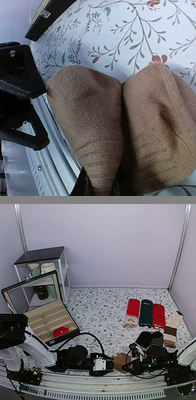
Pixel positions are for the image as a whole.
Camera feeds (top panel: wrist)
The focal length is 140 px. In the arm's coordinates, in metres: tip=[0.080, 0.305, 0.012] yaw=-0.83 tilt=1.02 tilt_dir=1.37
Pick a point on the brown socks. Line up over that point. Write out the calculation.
Brown socks: pixel (149, 126)
Spot straight below the gripper: (114, 165)
Error right in the image ≈ 0.041 m
Error up in the image ≈ 0.026 m
Image right, in the arm's axes = (cos(yaw), sin(yaw)) = (cos(-0.83), sin(-0.83)) = (0.675, -0.738)
Image up, in the arm's axes = (-sin(yaw), cos(yaw)) = (0.738, 0.675)
Move = error right × image right + error up × image up = 0.041 × (0.675, -0.738) + 0.026 × (0.738, 0.675) = (0.047, -0.013) m
New position = tip + move = (0.080, 0.305) + (0.047, -0.013) = (0.127, 0.292) m
Length of the move = √(0.047² + (-0.013)²) = 0.049 m
Lined up before moving (within 0.02 m)? 0.049 ≥ 0.02, so no
